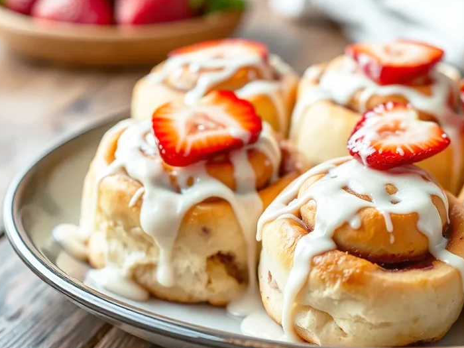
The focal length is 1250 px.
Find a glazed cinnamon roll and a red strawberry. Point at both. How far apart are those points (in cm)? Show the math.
Glazed cinnamon roll: at (368, 244), depth ≈ 43.3 cm
Red strawberry: at (204, 128), depth ≈ 47.1 cm
Gap in the image plane ≈ 7.5 cm
Depth gap = 47.1 - 43.3 = 3.8 cm
Total distance = √(gap in the image plane² + depth gap²) = √(7.5² + 3.8²) = 8.4 cm
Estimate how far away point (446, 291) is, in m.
0.43
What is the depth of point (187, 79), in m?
0.55
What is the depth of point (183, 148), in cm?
45.8
